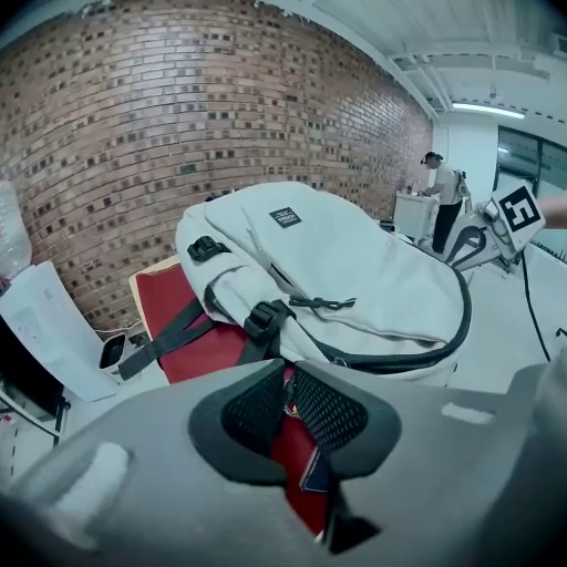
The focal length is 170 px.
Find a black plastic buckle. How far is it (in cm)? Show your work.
Location: (265, 319)
Endpoints: (254, 307), (277, 330)
Size in the image = sqrt((277 - 254)**2 + (330 - 307)**2) = 33 px
Actual size ~ 2.9 cm
Distance = focal length * actual size / size in the image = 170 * 2.9 / 33 = 14.9 cm
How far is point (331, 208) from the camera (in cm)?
27.4
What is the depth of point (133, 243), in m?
0.749
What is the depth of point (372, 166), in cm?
152.2
